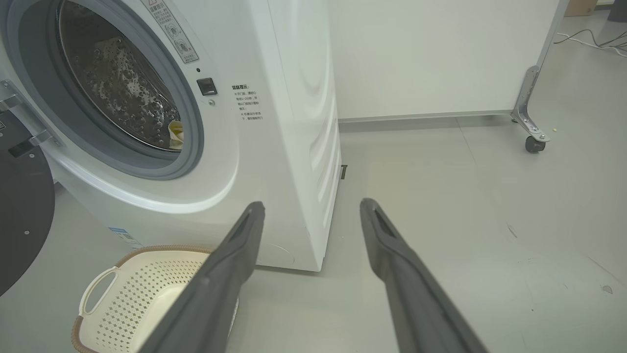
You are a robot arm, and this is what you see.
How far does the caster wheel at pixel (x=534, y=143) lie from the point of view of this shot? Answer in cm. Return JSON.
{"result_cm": 74.2}
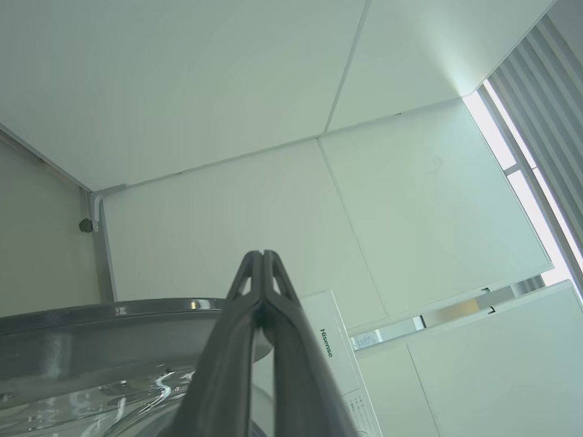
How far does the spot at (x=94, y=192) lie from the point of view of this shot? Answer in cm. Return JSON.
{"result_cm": 118.6}
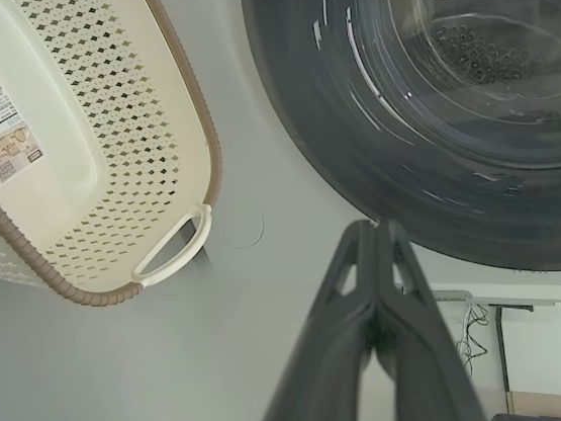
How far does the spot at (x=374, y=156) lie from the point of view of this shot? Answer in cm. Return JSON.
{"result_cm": 44.7}
